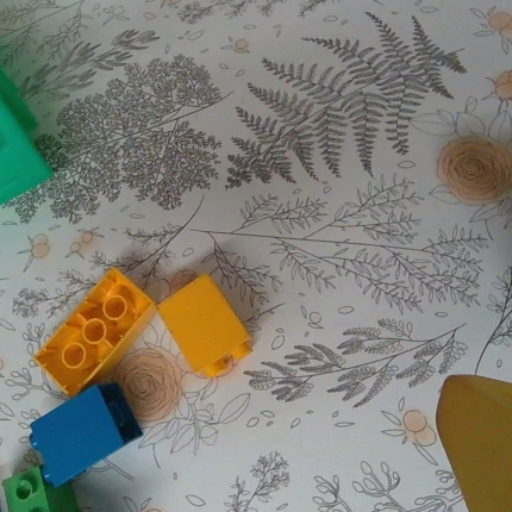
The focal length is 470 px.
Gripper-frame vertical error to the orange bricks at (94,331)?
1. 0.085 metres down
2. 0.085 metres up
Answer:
1
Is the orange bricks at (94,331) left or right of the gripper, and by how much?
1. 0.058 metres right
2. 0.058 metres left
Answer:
2
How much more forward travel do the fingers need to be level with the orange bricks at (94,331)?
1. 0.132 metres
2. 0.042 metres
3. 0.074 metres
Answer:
1
